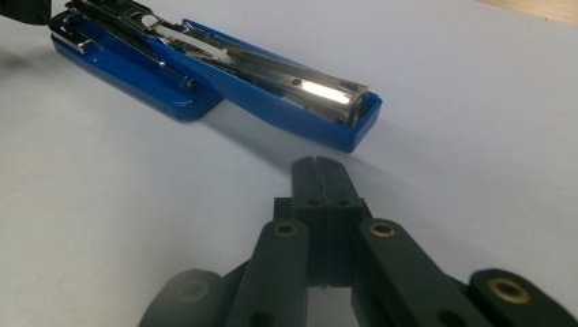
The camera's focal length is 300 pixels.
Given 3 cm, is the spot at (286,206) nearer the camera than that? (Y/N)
N.

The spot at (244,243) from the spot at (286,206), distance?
About 42 mm.

